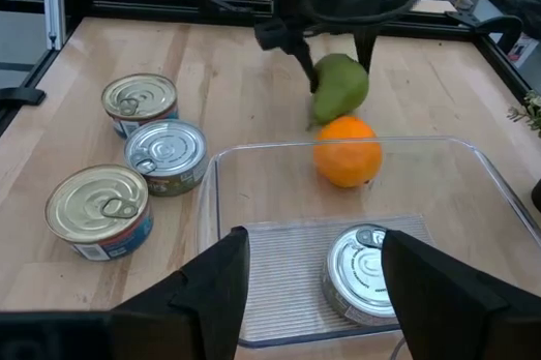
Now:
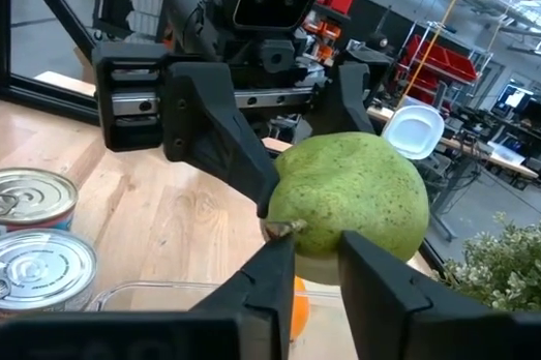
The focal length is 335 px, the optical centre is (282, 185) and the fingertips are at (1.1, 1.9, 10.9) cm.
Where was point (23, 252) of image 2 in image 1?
[155, 139]
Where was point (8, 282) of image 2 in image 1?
[153, 160]
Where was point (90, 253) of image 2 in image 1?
[198, 133]
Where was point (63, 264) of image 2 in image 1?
[183, 143]
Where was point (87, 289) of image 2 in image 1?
[204, 158]
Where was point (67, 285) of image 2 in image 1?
[190, 157]
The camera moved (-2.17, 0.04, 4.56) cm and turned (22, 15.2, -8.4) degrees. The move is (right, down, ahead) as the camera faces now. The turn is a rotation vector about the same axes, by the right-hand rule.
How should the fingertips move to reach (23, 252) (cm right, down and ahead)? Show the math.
Match in image 1: (155, 139)
Lens distortion: small, but the point shifts too little to triangulate reliably
Depth by eye ~ 26.2 cm
Right of the camera ~ -20.5 cm
Down from the camera ~ 5.4 cm
Offset = (right, down, depth) - fingertips = (-20.5, 5.4, 26.2) - (1.1, 1.9, 10.9) = (-21.6, 3.5, 15.3) cm
Between the fingers? no
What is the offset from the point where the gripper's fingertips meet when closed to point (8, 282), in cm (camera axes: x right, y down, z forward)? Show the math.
Match in image 1: (153, 160)
Lens distortion: small, but the point shifts too little to triangulate reliably
Depth by eye ~ 23.8 cm
Right of the camera ~ -19.7 cm
Down from the camera ~ 7.0 cm
Offset = (right, down, depth) - fingertips = (-19.7, 7.0, 23.8) - (1.1, 1.9, 10.9) = (-20.8, 5.1, 12.9) cm
Between the fingers? no
